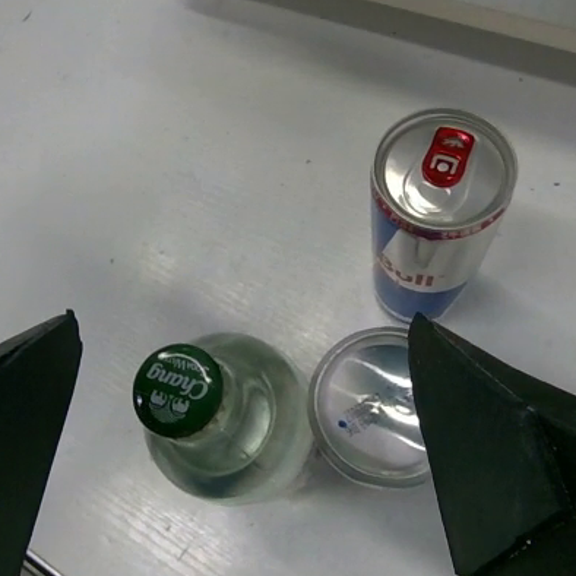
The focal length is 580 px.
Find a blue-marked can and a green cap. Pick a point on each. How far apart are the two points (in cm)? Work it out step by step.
Blue-marked can: pixel (443, 177), depth ≈ 20.8 cm
Green cap: pixel (180, 380), depth ≈ 15.4 cm
Gap in the image plane ≈ 10.8 cm
Depth gap = 20.8 − 15.4 = 5.4 cm
Distance = √(gap in the image plane² + depth gap²) = √(10.8² + 5.4²) = 12.1 cm
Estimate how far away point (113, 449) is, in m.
0.33
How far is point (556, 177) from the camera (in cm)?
33.8
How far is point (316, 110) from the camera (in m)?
0.39
